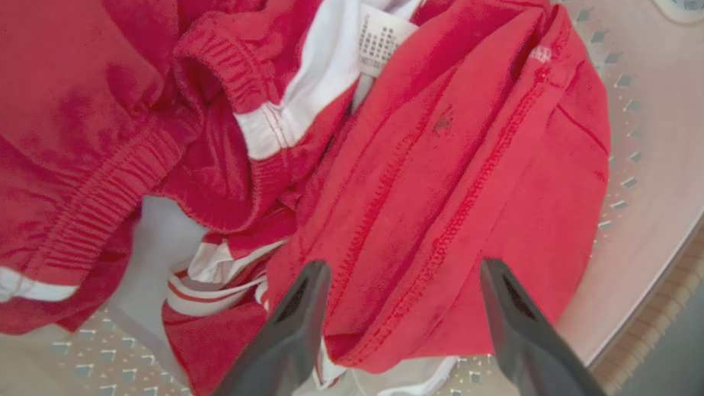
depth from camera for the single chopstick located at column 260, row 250 There isn't a single chopstick in this view.
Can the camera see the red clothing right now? Yes
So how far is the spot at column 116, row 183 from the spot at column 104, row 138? About 0.6 in
